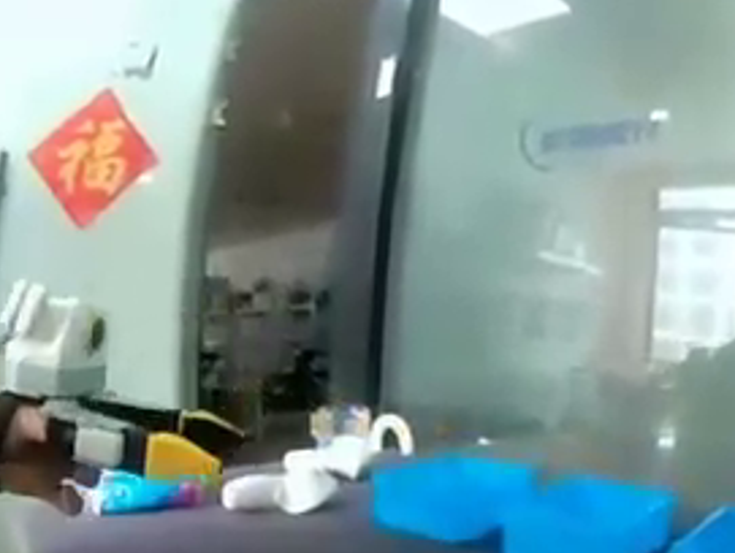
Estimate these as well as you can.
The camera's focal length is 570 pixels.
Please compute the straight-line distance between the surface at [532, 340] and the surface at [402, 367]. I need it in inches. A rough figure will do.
12
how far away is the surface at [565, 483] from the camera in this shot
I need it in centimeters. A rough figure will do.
54
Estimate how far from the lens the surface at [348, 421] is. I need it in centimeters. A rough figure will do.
87
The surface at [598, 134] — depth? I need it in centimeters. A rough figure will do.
81
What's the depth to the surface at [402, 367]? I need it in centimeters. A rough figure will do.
106
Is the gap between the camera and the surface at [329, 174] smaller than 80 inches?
yes
